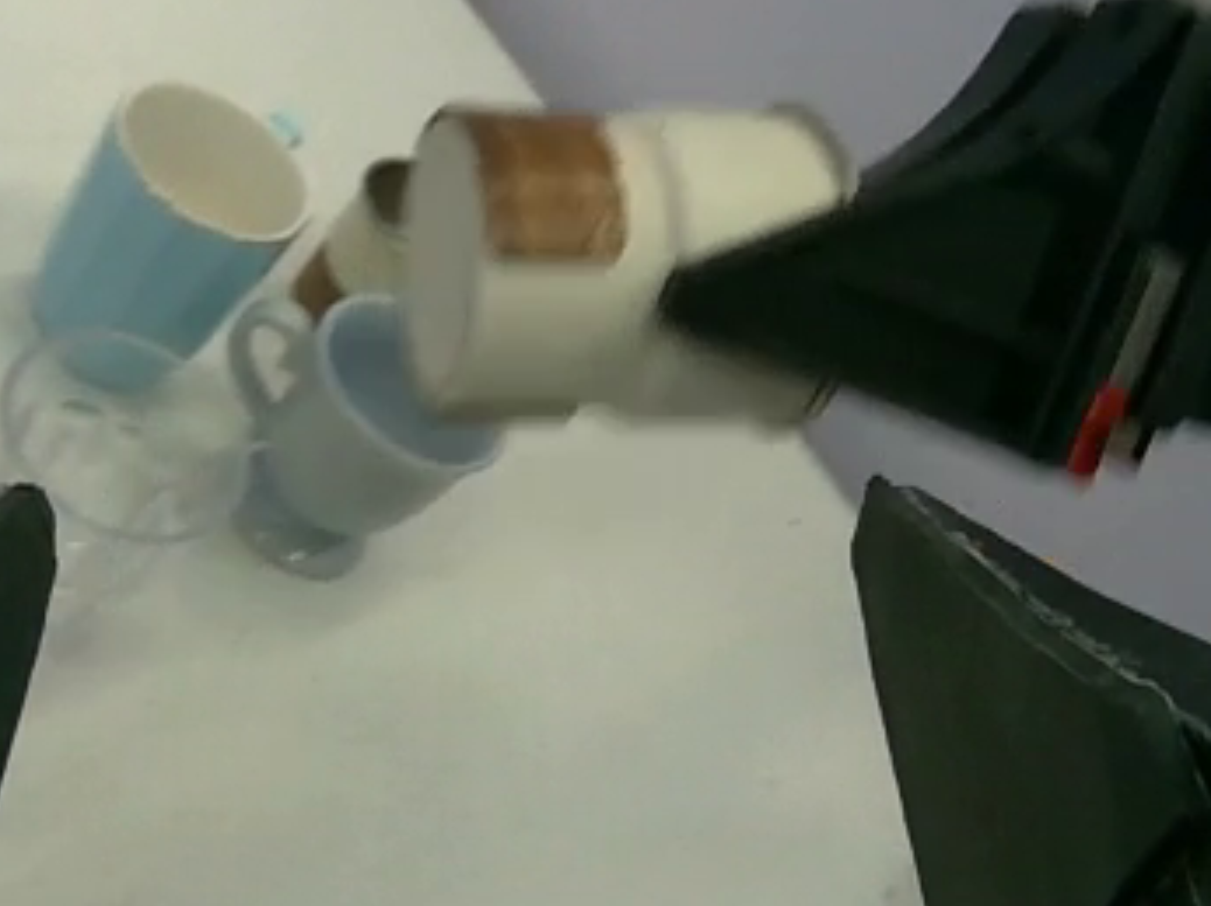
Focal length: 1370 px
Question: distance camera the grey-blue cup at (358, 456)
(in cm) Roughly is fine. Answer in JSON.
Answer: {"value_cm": 51}

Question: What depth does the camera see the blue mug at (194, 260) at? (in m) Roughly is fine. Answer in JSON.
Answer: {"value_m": 0.50}

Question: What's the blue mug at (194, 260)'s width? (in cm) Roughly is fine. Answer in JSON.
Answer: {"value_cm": 8}

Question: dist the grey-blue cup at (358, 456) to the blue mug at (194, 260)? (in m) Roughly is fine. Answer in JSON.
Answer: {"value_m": 0.09}

